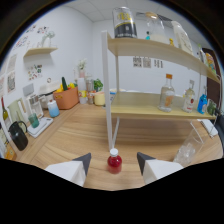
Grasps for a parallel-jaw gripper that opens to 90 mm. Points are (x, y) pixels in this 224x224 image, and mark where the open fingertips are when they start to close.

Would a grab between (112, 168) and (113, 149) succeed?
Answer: Yes

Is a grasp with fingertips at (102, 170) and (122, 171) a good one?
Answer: No

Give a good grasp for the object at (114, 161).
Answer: [[105, 158], [124, 160]]

